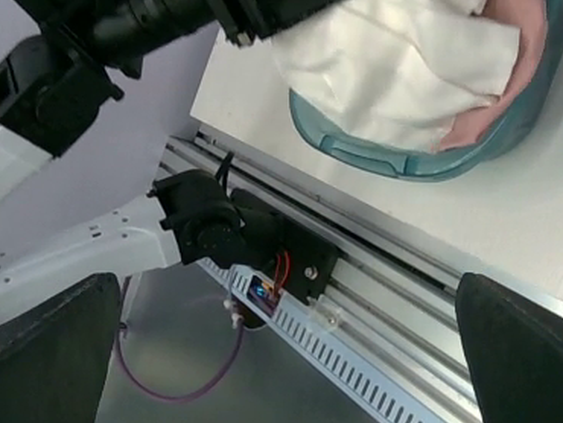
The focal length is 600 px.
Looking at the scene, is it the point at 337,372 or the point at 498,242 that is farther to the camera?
the point at 337,372

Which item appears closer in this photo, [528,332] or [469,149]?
[528,332]

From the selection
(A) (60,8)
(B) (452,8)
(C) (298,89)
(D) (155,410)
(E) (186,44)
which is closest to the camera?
(B) (452,8)

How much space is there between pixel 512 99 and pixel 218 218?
306mm

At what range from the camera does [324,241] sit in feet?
2.038

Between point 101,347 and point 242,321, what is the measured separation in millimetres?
577

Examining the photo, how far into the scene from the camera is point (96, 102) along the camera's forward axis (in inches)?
17.78

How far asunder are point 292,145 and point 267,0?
299 mm

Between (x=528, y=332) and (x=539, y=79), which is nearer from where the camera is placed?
(x=528, y=332)

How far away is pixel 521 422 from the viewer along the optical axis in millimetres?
110

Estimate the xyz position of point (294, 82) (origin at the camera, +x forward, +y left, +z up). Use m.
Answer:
(0.462, -0.010, 0.100)

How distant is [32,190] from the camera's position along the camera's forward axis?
826 mm

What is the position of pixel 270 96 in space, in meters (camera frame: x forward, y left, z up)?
(0.749, 0.014, 0.144)

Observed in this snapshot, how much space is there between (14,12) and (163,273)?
39.0cm

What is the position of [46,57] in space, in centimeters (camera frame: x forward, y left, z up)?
(43.4, 17.1, 11.2)

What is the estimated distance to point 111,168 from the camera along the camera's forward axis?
88.4 cm

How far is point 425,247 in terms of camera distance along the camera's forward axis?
0.543 meters

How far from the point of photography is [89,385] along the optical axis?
13.0cm

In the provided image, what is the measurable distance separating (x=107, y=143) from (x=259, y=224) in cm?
33.8

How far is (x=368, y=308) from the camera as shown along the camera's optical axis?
0.581 meters

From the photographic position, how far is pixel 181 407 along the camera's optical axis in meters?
0.773

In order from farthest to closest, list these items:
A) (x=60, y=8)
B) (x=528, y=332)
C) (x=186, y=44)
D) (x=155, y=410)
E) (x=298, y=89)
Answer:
1. (x=186, y=44)
2. (x=155, y=410)
3. (x=298, y=89)
4. (x=60, y=8)
5. (x=528, y=332)

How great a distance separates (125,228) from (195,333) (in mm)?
259
